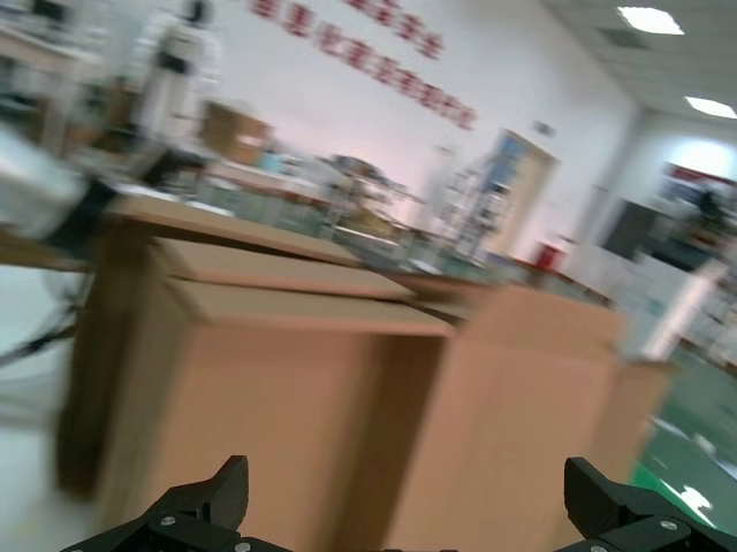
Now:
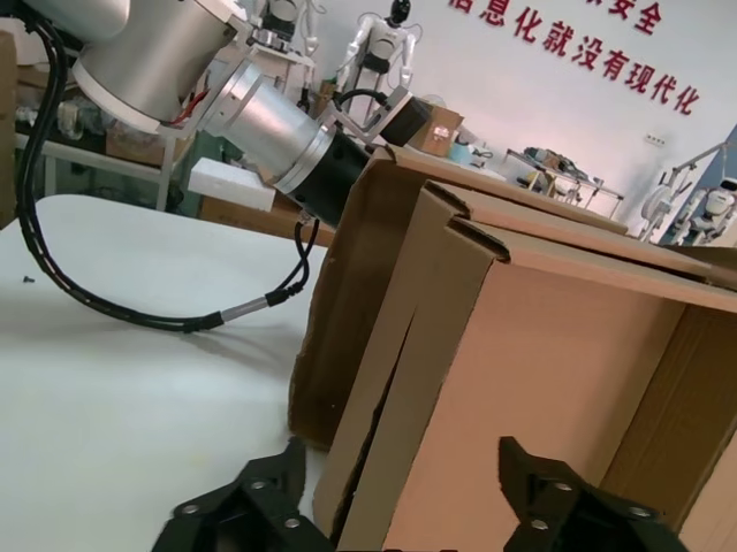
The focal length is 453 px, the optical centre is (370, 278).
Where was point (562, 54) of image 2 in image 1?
[362, 70]
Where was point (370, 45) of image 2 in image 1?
[164, 43]
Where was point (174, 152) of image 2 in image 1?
out of view
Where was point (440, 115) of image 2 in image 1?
[245, 124]
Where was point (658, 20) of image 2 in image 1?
[442, 49]
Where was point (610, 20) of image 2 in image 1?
[400, 43]
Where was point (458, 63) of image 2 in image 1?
[266, 71]
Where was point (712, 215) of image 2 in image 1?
[493, 215]
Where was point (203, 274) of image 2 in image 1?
out of view
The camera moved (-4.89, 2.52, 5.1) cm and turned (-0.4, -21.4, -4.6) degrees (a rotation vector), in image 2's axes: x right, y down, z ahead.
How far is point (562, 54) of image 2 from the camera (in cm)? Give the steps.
Same point in image 1: (362, 70)
Lens distortion: small
Without the rotation = (362, 70) rotated by (0.4, 21.4, 4.6) degrees = (557, 58)
Parallax in x = 557 - 562 = -5 px, too small to triangulate
Estimated depth ≈ 478.8 cm
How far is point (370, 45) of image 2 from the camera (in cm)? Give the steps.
Same point in image 1: (164, 43)
Lens distortion: small
Without the rotation = (164, 43) rotated by (0.4, 21.4, 4.6) degrees = (363, 50)
Parallax in x = 363 - 370 = -7 px, too small to triangulate
Estimated depth ≈ 377.1 cm
